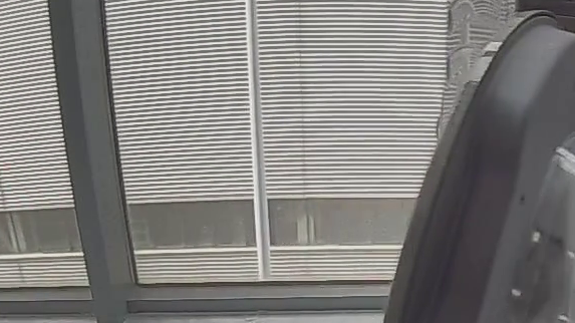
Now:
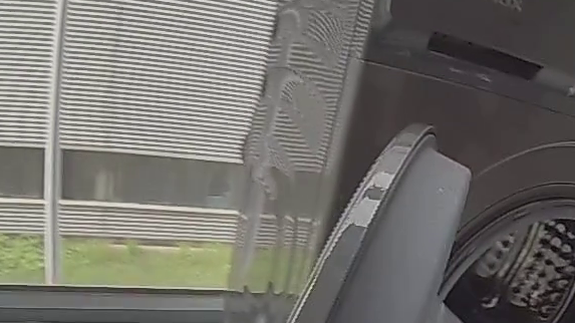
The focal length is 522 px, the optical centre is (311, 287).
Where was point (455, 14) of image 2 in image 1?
out of view
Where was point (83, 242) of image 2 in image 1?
[304, 240]
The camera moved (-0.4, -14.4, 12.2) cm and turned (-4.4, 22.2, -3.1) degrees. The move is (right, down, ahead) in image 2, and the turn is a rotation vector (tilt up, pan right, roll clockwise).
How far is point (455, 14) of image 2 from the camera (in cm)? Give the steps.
Match in image 1: out of view, so can't triangulate
Depth ≈ 38.4 cm
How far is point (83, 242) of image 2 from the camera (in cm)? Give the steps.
Match in image 1: (304, 240)
Lens distortion: too large to triangulate
Depth ≈ 117.8 cm
